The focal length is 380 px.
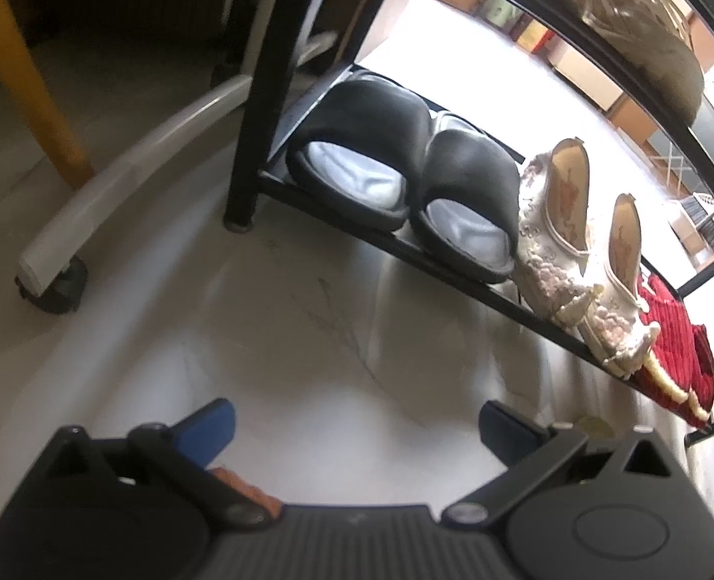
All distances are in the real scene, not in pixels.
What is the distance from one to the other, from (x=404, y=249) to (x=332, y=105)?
156 mm

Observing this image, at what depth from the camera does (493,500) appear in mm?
60

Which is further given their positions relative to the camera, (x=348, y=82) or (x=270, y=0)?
(x=348, y=82)

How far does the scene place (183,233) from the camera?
0.31 m

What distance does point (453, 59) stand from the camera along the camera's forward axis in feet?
3.21

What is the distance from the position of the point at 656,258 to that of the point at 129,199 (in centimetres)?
120.1

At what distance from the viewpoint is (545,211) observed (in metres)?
0.38

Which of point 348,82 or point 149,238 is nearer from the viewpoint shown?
point 149,238

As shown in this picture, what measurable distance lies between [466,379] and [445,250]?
12.3 cm

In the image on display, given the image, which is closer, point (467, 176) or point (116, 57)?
point (467, 176)

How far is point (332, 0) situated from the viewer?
1.404 feet

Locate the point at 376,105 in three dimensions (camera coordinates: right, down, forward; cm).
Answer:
(1.8, -17.3, 32.2)

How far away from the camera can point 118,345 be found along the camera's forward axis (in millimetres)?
236

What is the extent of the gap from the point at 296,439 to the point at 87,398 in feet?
0.52

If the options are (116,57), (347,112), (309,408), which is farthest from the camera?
(116,57)

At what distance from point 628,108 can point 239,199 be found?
3.00 meters

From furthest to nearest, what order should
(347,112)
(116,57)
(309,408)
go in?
1. (116,57)
2. (347,112)
3. (309,408)

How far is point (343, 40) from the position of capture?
48.4cm

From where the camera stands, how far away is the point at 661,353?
36.1cm

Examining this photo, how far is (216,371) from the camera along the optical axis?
25.8 cm

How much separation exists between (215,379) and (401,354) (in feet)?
0.52

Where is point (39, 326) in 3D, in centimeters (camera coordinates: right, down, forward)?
(-24.7, 2.4, 21.4)

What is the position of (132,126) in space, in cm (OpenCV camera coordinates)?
(-26.0, -19.5, 35.3)
